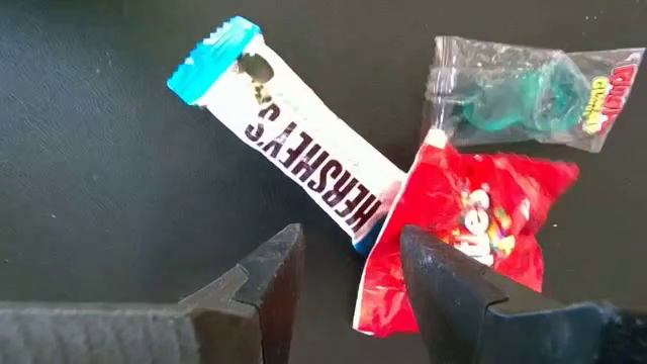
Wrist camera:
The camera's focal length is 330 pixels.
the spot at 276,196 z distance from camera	119 millimeters
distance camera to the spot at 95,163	111 millimeters
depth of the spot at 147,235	116 millimeters
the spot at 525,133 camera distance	124 millimeters
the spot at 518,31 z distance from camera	123 millimeters
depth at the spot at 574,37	126 millimeters
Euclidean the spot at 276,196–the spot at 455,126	70 millimeters
